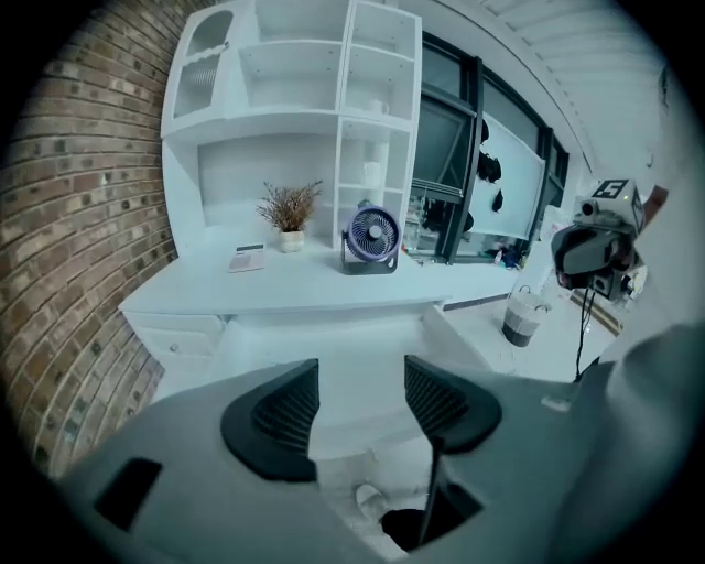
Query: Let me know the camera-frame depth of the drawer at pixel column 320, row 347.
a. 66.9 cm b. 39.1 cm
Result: b
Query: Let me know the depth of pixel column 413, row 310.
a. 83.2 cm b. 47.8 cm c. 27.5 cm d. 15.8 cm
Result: b
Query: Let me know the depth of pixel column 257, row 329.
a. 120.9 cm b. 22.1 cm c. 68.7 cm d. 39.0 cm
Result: d
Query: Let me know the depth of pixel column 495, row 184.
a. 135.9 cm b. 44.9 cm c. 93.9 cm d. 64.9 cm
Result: a
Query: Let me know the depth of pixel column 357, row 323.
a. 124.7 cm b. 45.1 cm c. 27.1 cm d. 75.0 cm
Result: b
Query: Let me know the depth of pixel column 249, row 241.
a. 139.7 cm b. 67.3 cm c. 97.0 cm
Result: b
